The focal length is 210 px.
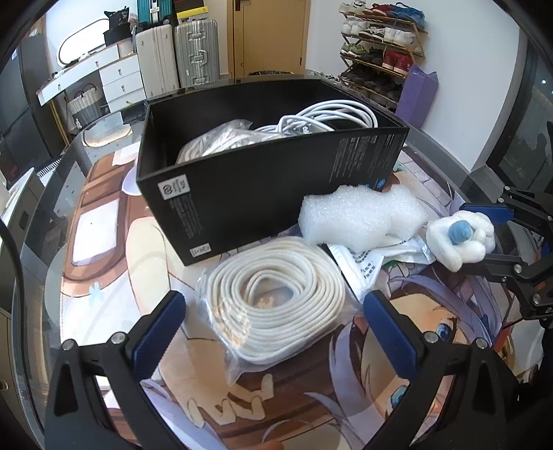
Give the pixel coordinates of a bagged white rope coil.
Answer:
(273, 301)

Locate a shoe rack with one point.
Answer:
[380,42]

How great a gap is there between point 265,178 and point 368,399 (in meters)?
0.138

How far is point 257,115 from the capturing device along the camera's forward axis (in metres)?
0.191

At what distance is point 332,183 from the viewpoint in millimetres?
132

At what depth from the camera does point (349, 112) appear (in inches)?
5.31

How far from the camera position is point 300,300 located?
10.5cm

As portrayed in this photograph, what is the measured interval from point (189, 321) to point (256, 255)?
57 millimetres

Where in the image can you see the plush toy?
[460,239]

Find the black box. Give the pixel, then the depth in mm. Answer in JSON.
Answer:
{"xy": [270, 187], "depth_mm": 112}

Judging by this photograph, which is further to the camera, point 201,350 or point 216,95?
point 216,95

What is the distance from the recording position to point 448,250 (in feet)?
0.309

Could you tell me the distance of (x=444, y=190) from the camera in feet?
0.661

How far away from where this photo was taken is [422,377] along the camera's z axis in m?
0.044

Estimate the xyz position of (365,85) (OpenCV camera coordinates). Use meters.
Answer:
(0.702, -1.128, 1.264)

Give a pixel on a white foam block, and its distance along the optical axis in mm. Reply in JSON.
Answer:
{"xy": [359, 218], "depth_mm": 122}

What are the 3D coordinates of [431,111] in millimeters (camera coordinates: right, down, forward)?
(1140, -866, 1048)

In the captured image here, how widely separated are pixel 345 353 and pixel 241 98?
0.218 metres

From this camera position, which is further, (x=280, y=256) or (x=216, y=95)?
(x=216, y=95)

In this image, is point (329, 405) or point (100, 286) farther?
point (100, 286)

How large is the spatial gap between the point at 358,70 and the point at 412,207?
1.875 metres

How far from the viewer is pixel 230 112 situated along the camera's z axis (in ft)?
0.572

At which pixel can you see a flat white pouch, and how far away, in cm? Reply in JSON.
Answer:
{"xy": [373, 260], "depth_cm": 12.4}
